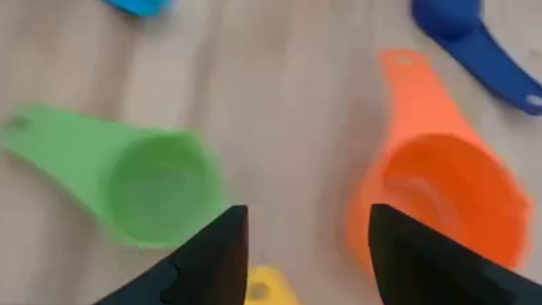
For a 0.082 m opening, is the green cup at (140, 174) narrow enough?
Yes.
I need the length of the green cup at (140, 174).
Approximately 0.097 m.
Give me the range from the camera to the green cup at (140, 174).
Approximately 0.227 m.
